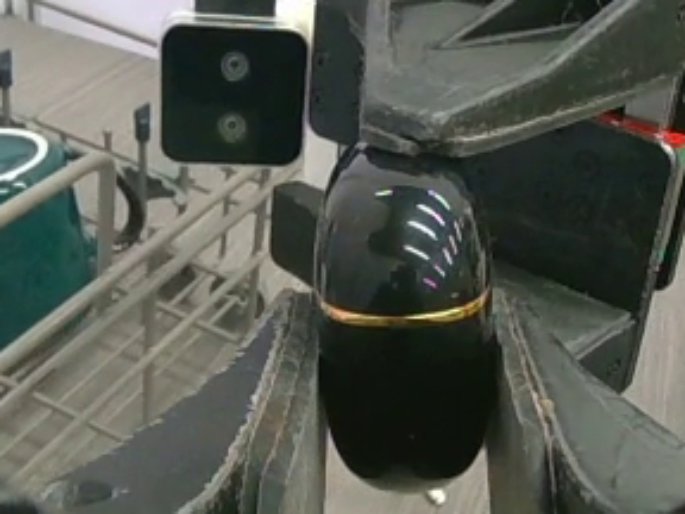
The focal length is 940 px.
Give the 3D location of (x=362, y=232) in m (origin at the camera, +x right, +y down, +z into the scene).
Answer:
(0.003, -0.003, 0.115)

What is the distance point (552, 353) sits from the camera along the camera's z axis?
112 millimetres

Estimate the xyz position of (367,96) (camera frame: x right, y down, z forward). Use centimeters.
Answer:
(0.3, -2.1, 12.4)

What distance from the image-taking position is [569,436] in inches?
3.41

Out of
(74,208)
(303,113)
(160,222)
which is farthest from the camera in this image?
(160,222)

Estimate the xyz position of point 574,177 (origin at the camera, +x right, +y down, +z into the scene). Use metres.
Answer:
(0.050, -0.017, 0.195)

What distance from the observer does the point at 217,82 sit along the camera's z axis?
263mm

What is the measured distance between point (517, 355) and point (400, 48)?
0.187ft

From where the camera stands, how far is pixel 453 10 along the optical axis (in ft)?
0.59

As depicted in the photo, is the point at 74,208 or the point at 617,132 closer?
the point at 617,132

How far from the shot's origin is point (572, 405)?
3.72 inches

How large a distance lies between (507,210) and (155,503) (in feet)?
0.49

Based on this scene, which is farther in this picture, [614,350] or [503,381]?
[614,350]

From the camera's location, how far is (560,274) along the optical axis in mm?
203

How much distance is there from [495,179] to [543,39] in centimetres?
5.4

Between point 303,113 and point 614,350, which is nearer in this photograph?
point 614,350

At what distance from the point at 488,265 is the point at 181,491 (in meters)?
0.06

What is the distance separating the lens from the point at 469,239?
0.12 metres

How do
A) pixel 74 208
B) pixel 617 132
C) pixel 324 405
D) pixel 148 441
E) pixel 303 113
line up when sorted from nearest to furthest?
pixel 148 441, pixel 324 405, pixel 617 132, pixel 303 113, pixel 74 208

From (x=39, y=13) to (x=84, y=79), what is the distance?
170 mm

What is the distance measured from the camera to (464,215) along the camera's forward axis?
0.12 meters

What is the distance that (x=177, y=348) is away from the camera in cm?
54.9

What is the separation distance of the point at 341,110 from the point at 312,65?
0.59 inches
